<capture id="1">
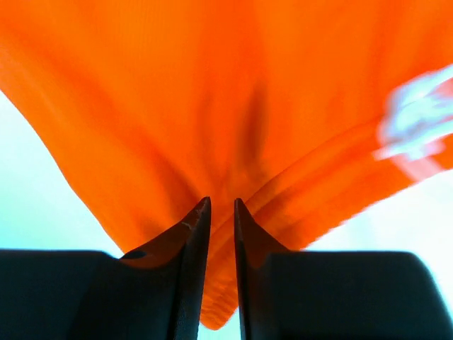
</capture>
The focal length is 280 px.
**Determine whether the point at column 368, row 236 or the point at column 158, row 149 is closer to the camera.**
The point at column 158, row 149

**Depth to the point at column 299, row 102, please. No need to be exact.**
6 in

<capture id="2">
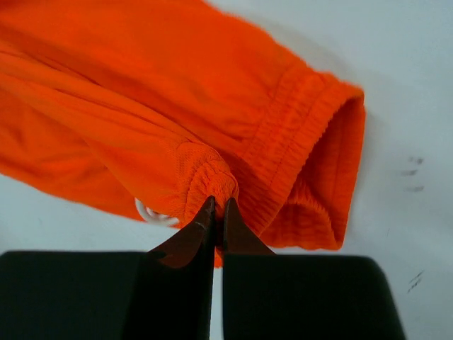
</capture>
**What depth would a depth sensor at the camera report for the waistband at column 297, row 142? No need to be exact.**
8 in

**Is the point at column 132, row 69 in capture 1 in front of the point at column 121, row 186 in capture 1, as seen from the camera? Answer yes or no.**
Yes

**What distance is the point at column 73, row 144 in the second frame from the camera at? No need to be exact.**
11 in

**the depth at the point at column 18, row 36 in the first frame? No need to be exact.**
5 in

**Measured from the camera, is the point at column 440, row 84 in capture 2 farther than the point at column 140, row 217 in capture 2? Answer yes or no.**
No

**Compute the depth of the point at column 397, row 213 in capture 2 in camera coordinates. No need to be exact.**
9 in

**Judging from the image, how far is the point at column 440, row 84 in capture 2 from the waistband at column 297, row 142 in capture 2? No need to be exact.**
5 in

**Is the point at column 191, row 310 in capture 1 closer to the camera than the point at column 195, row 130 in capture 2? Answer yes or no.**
Yes

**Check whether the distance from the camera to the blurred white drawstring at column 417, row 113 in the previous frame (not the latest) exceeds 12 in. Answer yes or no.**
No

